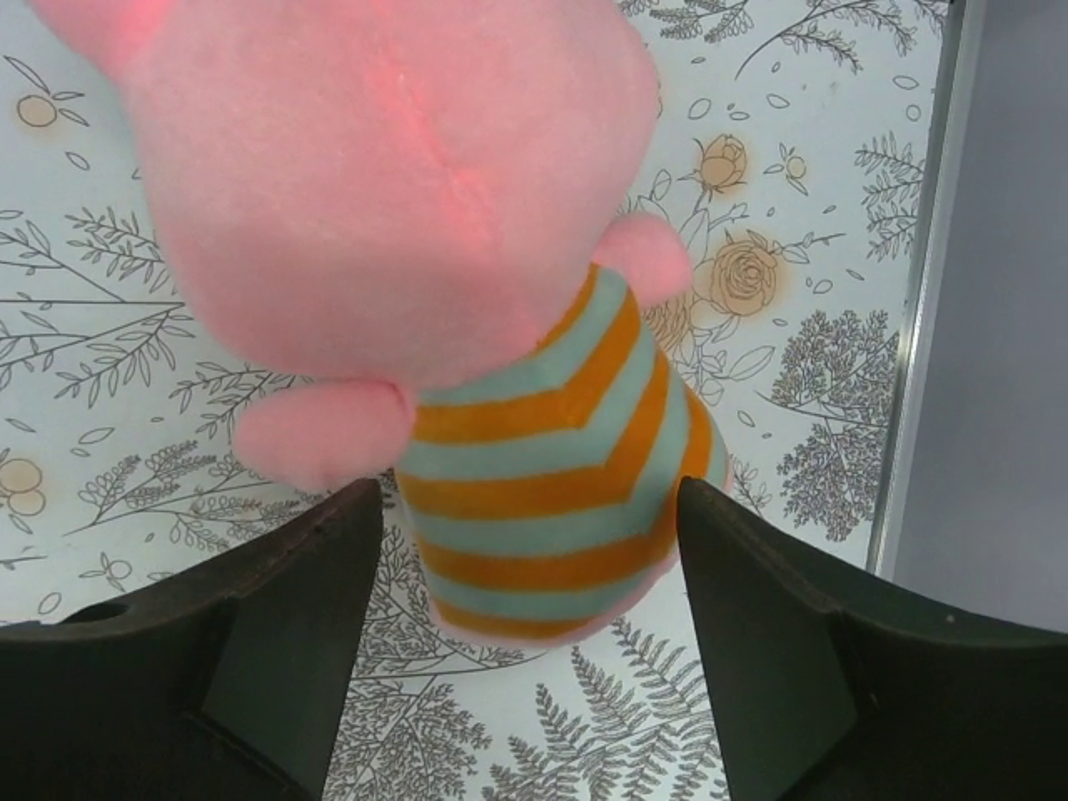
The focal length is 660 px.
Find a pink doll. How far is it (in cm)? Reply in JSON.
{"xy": [387, 182], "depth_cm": 11.6}
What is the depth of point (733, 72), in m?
0.22
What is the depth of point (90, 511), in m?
0.18
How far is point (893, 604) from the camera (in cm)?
7.7
